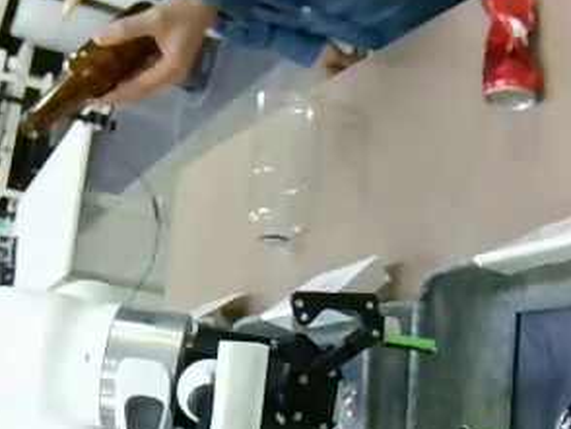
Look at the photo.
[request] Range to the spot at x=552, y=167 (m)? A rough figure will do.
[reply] Roughly 0.63m.
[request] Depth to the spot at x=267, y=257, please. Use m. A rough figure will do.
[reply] I'd say 1.05m.
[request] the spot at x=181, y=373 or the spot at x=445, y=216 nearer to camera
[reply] The spot at x=181, y=373 sits closer.
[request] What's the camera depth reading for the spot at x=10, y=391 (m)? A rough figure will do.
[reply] About 0.45m from the camera.
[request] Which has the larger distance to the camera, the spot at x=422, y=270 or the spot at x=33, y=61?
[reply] It's the spot at x=33, y=61.
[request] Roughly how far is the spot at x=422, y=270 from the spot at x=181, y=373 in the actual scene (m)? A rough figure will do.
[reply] Close to 0.40m.
